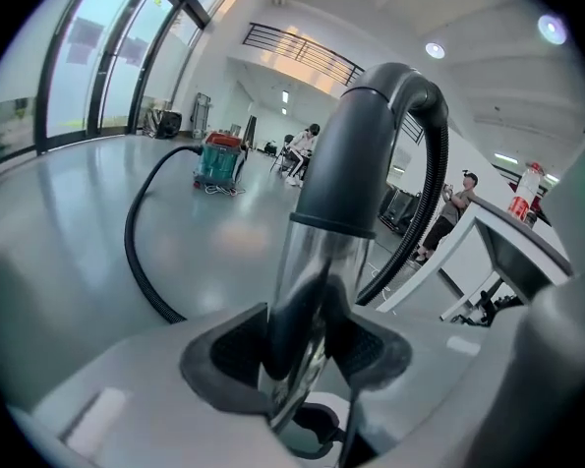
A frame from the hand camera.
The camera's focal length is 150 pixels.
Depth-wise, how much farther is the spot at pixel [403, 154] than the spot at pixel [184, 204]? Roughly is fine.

Roughly 3357 millimeters.

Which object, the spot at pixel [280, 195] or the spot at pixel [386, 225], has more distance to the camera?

The spot at pixel [386, 225].

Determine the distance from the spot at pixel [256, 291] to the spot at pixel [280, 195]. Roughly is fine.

Roughly 1355 millimeters.

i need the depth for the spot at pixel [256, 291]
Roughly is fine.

Roughly 564 millimeters.

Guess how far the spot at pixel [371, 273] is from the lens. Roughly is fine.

Roughly 1050 millimeters.

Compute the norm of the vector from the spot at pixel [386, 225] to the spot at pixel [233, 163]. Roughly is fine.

Roughly 3954 millimeters.

